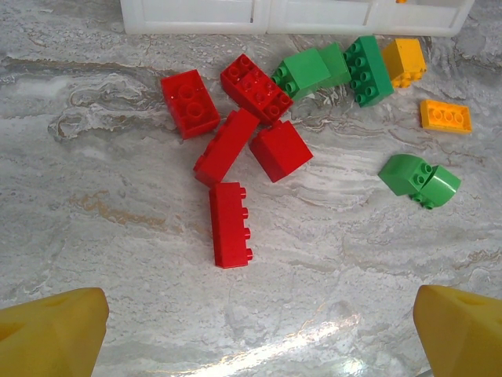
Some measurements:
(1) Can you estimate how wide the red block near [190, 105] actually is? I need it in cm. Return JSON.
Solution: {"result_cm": 3.4}
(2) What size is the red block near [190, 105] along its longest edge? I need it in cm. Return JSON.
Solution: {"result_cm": 5.2}
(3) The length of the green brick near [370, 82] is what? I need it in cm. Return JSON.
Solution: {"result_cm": 6.5}
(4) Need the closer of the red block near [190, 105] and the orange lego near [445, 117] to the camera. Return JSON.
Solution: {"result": "red block"}
